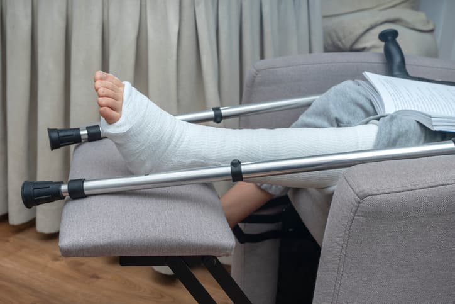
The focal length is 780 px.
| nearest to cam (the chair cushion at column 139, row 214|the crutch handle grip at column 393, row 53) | The chair cushion |
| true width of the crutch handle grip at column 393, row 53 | 3.3 cm |
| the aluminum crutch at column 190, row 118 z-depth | 136.1 cm |
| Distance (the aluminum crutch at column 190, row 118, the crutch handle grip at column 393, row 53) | 39.9 cm |
